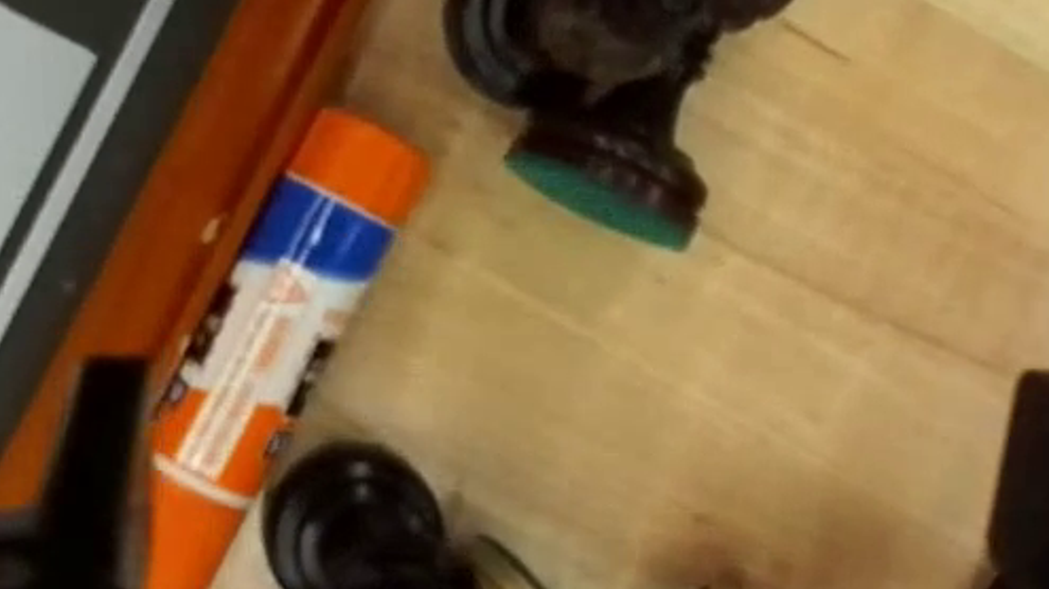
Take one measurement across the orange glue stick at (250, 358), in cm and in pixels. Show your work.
Real size: about 1.9 cm
Endpoints: (196, 329), (309, 389)
Apparent size = sqrt((309 - 196)^2 + (389 - 329)^2) = 128 px
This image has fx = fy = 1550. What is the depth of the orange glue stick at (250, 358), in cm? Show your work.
Distance = focal length * real size / apparent size = 1550 * 1.9 / 128 = 23.0 cm
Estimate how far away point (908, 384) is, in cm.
26.4
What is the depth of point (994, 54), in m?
0.261
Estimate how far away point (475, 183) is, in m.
0.252
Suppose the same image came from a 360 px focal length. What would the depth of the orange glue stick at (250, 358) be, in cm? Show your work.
Distance = focal length * real size / apparent size = 360 * 1.9 / 128 = 5.3 cm
